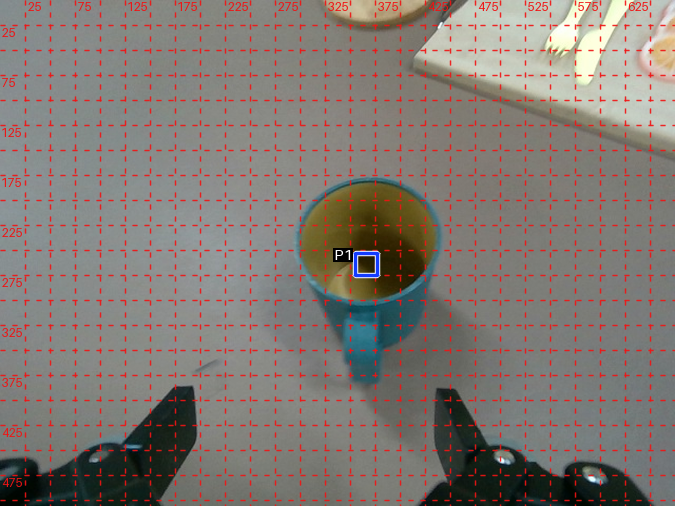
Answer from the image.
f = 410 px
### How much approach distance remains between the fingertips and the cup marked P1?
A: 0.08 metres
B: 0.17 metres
B

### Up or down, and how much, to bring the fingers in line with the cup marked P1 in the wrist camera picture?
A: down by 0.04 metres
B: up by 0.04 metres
B

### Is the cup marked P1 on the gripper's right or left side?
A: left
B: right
B

